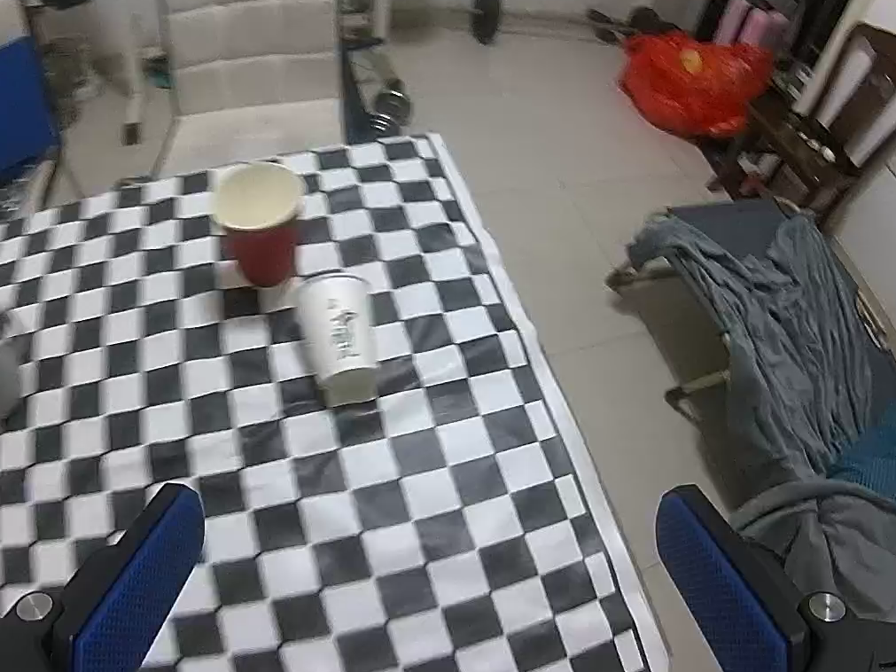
How wide is the white paper cup @ 331,305 where the fingers would close on it?
1) 19.7 centimetres 2) 10.9 centimetres 3) 3.4 centimetres 4) 6.1 centimetres
4
What's the physical length of the white paper cup @ 331,305?
1) 12.2 centimetres 2) 6.0 centimetres
1
Is the red paper cup @ 257,197 nearer the camera than the black-and-white checkered cloth, or is it the reverse?
1) the red paper cup 2) the black-and-white checkered cloth
2
